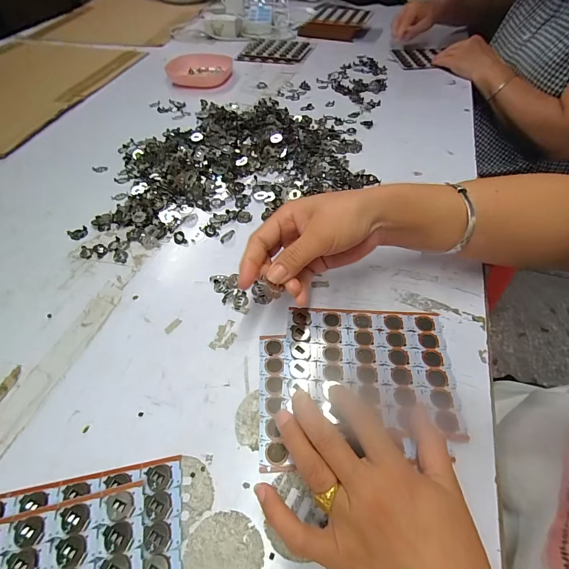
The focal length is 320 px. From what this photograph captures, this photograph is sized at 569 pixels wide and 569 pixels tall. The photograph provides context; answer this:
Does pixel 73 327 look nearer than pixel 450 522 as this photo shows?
No

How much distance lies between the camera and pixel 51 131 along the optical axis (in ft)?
1.879

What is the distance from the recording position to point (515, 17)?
0.715 meters

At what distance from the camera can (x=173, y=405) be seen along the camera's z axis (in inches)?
11.16

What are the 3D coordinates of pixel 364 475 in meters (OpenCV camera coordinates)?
(0.051, 0.122, 0.206)

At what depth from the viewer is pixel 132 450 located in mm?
260

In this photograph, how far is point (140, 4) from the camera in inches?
47.82

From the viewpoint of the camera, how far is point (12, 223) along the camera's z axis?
0.444 m

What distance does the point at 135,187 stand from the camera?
47.5 cm

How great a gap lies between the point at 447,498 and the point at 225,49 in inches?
42.26

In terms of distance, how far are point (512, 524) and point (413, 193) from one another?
278mm

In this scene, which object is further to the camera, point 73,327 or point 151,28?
point 151,28

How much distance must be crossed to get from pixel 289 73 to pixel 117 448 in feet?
2.603

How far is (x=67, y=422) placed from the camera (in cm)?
27.8

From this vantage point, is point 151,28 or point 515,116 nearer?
point 515,116

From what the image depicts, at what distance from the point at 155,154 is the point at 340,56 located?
1.883 feet

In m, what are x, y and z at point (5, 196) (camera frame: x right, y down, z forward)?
(-0.410, -0.130, 0.475)

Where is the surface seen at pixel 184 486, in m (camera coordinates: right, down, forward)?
(-0.076, 0.153, 0.245)

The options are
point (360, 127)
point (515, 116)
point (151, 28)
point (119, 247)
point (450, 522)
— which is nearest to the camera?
point (450, 522)

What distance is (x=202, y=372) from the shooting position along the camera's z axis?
0.302 meters

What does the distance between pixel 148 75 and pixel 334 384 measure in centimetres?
78.1

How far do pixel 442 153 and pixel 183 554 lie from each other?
58.8 cm

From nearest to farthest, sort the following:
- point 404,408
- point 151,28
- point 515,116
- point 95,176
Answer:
1. point 404,408
2. point 95,176
3. point 515,116
4. point 151,28
